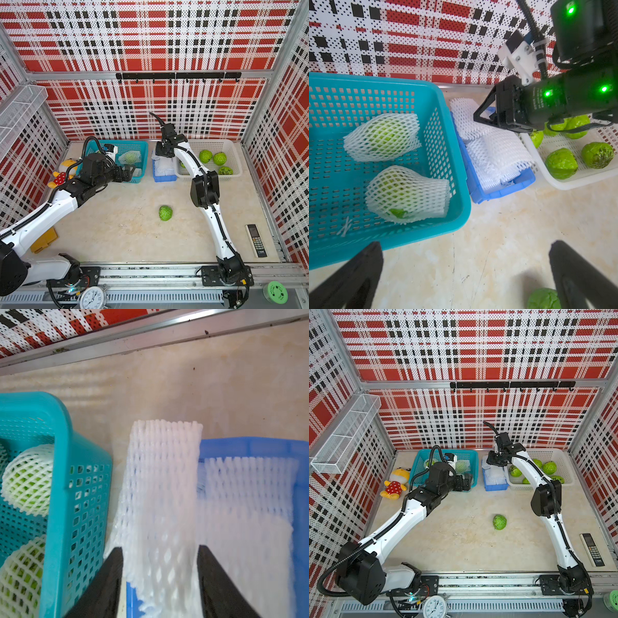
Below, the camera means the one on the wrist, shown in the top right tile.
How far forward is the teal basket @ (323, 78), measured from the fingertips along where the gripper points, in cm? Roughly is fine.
23 centimeters.
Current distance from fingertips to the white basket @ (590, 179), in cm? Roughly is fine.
34 centimeters.
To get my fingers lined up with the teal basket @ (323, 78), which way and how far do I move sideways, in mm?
Left: 224 millimeters.
